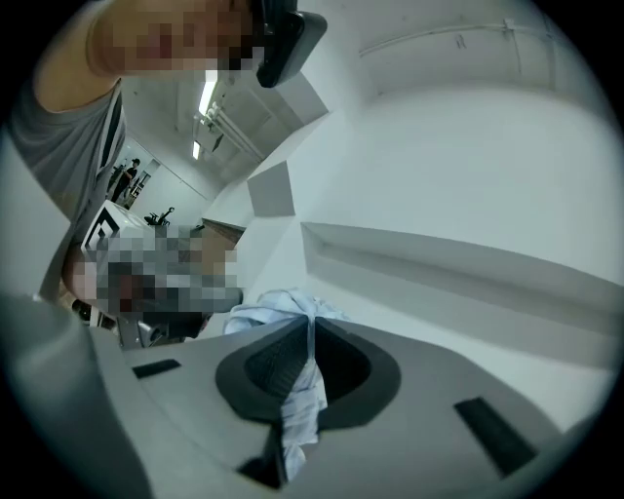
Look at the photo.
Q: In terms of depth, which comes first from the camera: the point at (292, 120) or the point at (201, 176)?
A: point at (292, 120)
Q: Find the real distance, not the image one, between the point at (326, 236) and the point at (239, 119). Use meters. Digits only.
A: 2.82
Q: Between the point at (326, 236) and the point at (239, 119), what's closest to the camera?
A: point at (326, 236)
